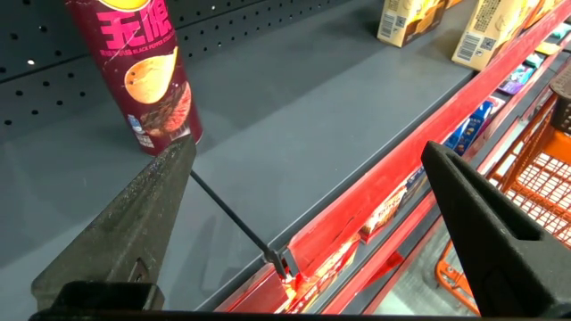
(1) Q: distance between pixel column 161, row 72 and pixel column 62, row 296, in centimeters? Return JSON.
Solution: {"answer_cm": 21.1}
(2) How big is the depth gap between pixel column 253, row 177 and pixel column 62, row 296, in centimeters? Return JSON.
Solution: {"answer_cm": 20.3}
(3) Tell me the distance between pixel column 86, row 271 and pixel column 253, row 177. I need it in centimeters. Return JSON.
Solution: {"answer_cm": 19.9}
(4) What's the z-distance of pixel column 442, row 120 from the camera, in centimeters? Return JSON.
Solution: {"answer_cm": 33.4}
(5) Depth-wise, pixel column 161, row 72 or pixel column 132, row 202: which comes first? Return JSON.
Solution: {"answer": "pixel column 132, row 202"}
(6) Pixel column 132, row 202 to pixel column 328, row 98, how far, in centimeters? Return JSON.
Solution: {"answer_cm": 29.2}
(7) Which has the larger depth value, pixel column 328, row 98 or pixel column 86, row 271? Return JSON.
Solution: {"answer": "pixel column 328, row 98"}
